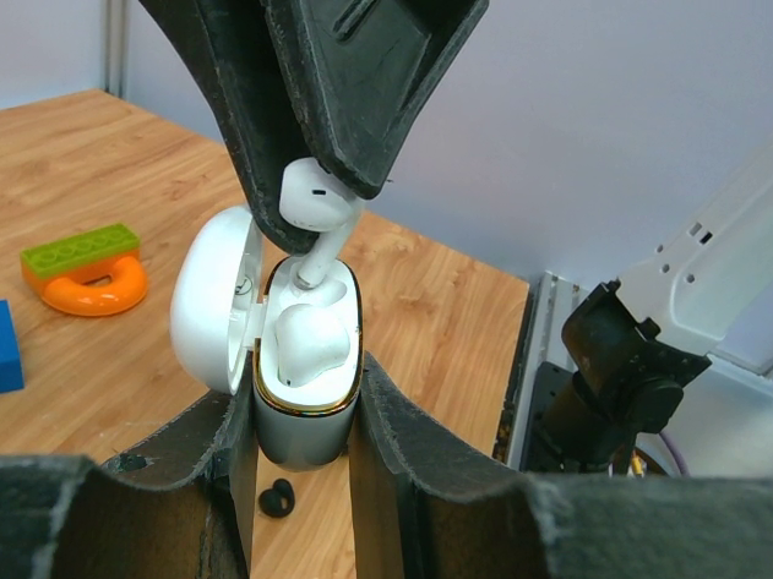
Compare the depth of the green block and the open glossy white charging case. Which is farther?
the green block
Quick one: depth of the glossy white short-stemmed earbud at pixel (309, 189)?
approximately 105 mm
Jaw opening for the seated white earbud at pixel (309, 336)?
approximately 14 mm
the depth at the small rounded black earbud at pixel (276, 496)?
approximately 349 mm
